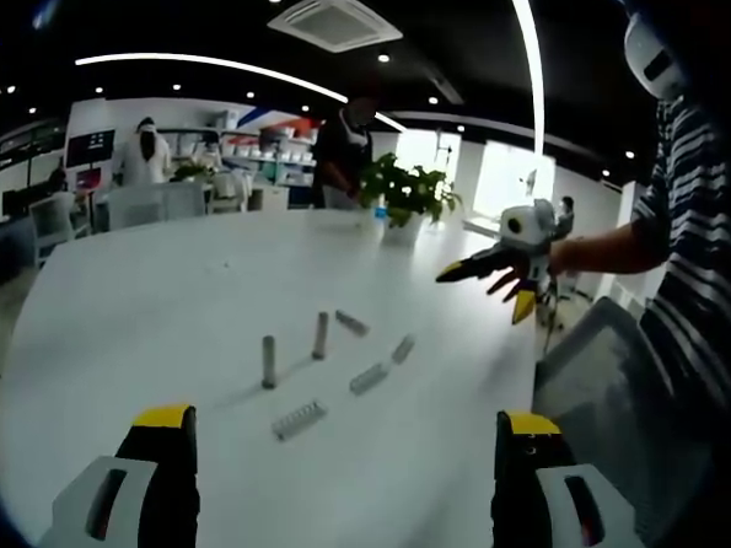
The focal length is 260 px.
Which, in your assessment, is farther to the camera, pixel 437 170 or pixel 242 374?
pixel 437 170

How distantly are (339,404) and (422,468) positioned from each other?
0.337 ft

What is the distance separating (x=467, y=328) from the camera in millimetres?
428

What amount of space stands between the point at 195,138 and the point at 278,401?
195.87 inches

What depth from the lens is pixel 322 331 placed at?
0.915ft

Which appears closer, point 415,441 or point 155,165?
point 415,441

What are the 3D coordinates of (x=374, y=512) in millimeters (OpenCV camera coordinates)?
(9, 173, 130)

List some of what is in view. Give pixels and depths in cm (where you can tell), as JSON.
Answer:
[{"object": "striped sleeve", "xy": [652, 211]}, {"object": "plant", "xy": [404, 189], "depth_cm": 89.8}]

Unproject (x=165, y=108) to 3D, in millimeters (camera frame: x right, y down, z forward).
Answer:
(-3493, -3070, 2887)

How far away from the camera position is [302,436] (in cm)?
18.7

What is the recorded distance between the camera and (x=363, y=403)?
0.24 meters

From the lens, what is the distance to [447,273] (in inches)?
15.44

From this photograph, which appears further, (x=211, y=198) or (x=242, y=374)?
(x=211, y=198)

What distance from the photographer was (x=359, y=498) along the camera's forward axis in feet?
0.46

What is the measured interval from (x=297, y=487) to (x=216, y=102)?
549.8 centimetres

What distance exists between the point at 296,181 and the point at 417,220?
4069mm

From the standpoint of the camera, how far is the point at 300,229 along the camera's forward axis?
0.91 m

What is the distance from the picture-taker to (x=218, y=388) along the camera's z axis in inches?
8.29
